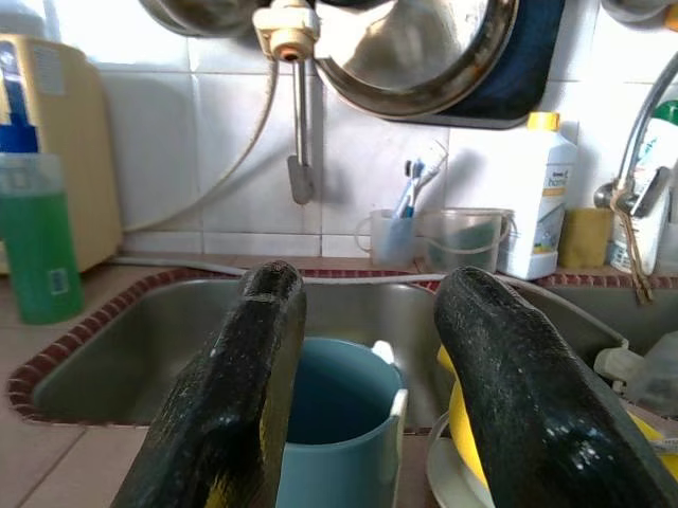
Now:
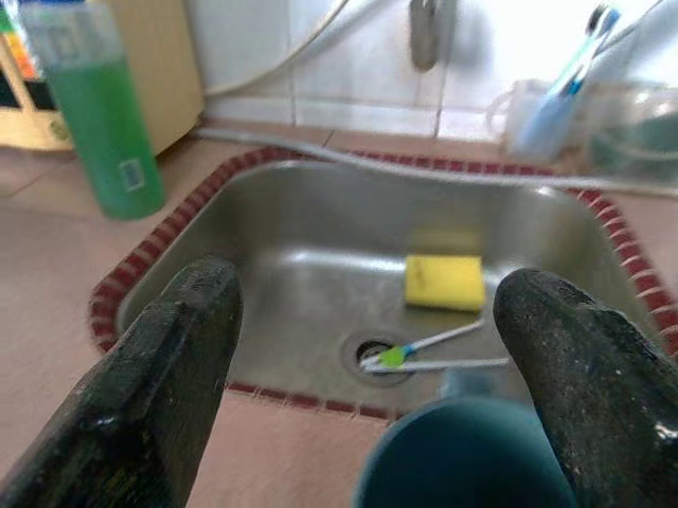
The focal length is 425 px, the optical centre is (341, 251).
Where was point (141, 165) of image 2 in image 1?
[67, 275]
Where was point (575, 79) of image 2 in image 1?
[408, 206]
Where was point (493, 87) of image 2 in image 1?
[356, 216]
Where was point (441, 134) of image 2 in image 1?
[324, 254]
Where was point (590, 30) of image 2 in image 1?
[407, 175]
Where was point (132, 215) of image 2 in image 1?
[52, 319]
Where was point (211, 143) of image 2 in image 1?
[127, 267]
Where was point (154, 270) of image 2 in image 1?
[72, 359]
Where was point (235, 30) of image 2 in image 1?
[154, 181]
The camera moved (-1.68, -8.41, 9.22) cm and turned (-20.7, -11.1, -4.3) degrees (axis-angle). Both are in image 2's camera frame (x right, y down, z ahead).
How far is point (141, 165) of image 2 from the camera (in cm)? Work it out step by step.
Same point in image 1: (67, 275)
Lens distortion: small
Corrected for the turn = (67, 275) rotated by (20.7, 11.1, 4.3) degrees = (166, 105)
Parallax in y = 105 - 165 = -60 px
Pixels from centre = 105 - 251 = -146 px
Depth = (focal length × move down - pixels from centre × move ahead) / parallax = (425 × (-8.41) - (-146) × 9.22) / (-60) = (-3574.25 - (-1346.12)) / (-60) = -2228.13 / (-60) = 37.1 cm
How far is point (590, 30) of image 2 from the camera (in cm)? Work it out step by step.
Same point in image 1: (407, 175)
Lens distortion: small
Corrected for the turn = (407, 175) rotated by (20.7, 11.1, 4.3) degrees = (526, -3)
Parallax in x = 526 - 590 = -64 px
Pixels from centre = 526 - 341 = 185 px
Depth = (focal length × move right - pixels from centre × move ahead) / parallax = (425 × (-1.68) - 185 × 9.22) / (-64) = (-714 - 1705.7) / (-64) = -2419.7 / (-64) = 37.8 cm
